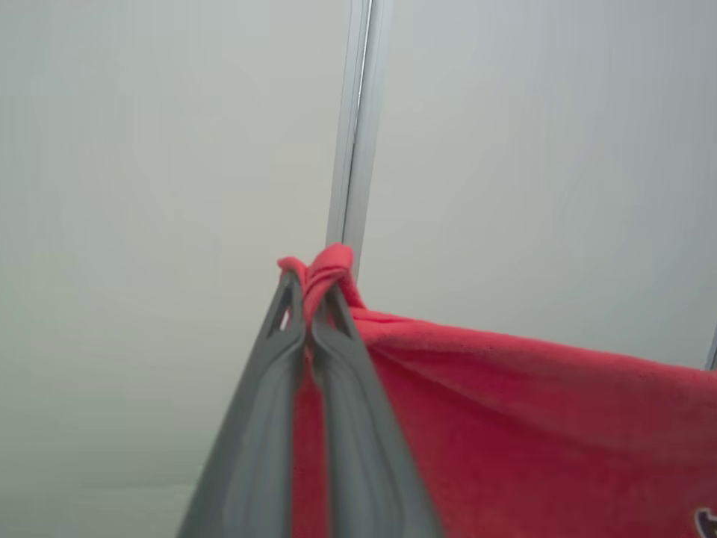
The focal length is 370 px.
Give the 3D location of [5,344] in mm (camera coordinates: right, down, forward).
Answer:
(-557, 121, 512)

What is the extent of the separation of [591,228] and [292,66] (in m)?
0.73

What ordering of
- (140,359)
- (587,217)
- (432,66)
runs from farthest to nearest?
(587,217) → (432,66) → (140,359)

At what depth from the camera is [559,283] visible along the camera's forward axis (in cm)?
86.3

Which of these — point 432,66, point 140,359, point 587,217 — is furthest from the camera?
point 587,217

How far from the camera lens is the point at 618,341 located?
0.96 m

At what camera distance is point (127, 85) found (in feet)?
1.70

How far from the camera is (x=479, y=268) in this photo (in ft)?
2.60

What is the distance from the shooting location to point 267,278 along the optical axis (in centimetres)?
64.4

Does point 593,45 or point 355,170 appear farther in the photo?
point 593,45

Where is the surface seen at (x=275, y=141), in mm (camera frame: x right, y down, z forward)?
(-143, -219, 612)

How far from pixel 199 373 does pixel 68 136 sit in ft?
1.44

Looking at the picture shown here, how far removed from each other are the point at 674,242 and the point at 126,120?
1.23 meters

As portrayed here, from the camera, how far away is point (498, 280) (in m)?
0.81

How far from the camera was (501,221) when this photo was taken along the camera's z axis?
2.594 feet

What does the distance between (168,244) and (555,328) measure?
0.83 metres

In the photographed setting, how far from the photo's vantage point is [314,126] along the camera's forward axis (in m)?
0.63

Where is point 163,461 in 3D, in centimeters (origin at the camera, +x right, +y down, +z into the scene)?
(-35.0, 34.8, 63.0)

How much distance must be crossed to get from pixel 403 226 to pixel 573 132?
43.2cm

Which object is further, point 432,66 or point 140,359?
point 432,66

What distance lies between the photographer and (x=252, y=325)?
64.8 centimetres

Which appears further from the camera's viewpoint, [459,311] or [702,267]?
[702,267]

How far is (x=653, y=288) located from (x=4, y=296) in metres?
1.35
